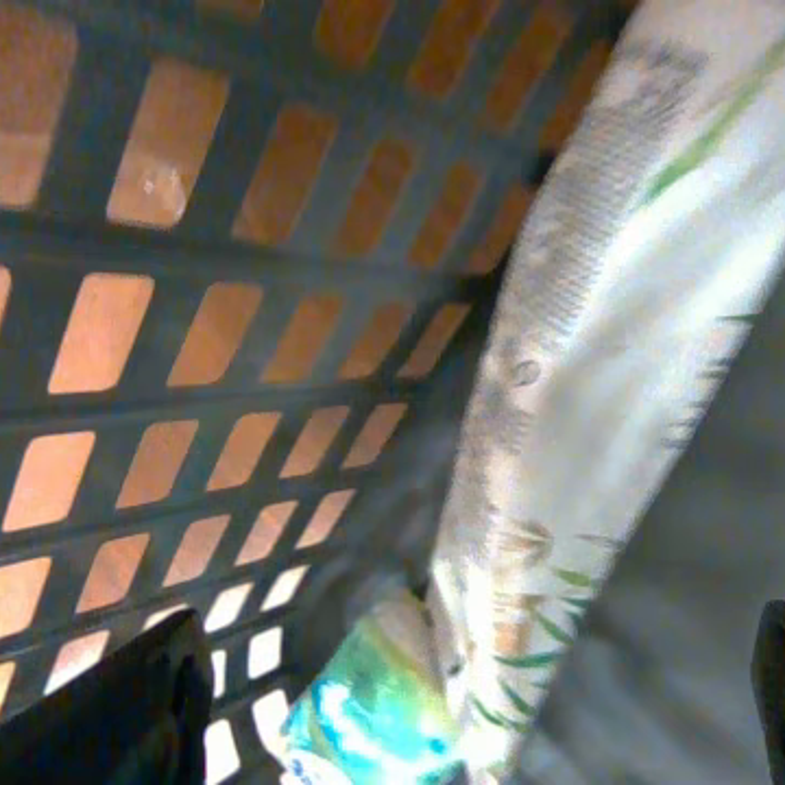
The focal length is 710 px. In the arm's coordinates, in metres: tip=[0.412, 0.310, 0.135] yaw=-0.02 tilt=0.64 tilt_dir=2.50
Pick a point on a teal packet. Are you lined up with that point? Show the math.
Teal packet: pixel (367, 729)
Where the gripper would land if lowered vertically: (700, 488)
Error right in the image ≈ -0.086 m
Error up in the image ≈ -0.078 m
Image right, in the arm's axes = (cos(yaw), sin(yaw)) = (cos(-0.02), sin(-0.02)) = (1.000, -0.020)
Image up, in the arm's axes = (-sin(yaw), cos(yaw)) = (0.020, 1.000)
Move = error right · image right + error up · image up = -0.086 · (1.000, -0.020) + (-0.078) · (0.020, 1.000) = (-0.088, -0.076) m
New position = tip + move = (0.412, 0.310) + (-0.088, -0.076) = (0.324, 0.234) m
Distance to move = √((-0.088)² + (-0.076)²) = 0.116 m
Lined up (within 0.02 m)? 0.116 ≥ 0.02, so no
